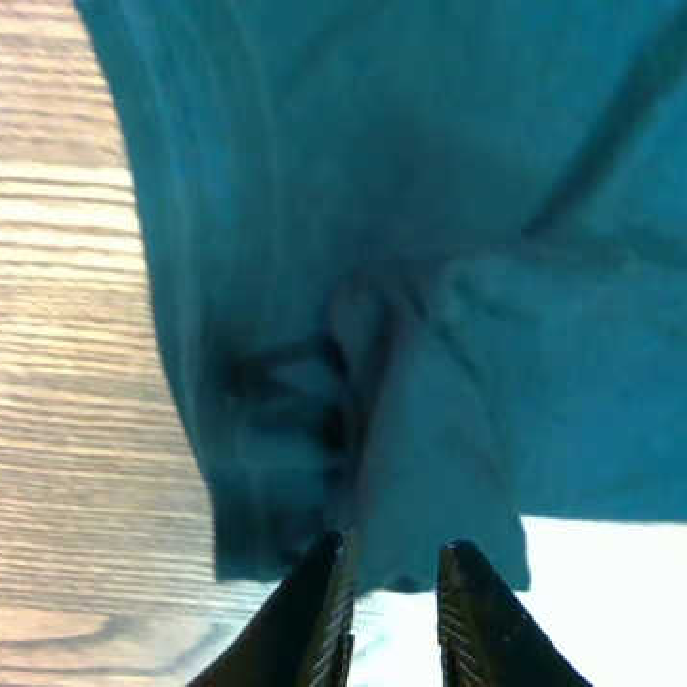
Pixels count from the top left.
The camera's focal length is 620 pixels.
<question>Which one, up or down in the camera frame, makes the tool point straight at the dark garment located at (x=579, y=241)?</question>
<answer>Go up to aim at the dark garment located at (x=579, y=241).</answer>
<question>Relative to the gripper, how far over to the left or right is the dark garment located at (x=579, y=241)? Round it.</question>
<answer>0.06 meters to the right.</answer>
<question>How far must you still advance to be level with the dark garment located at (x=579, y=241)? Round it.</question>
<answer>About 0.13 meters along the axis.</answer>
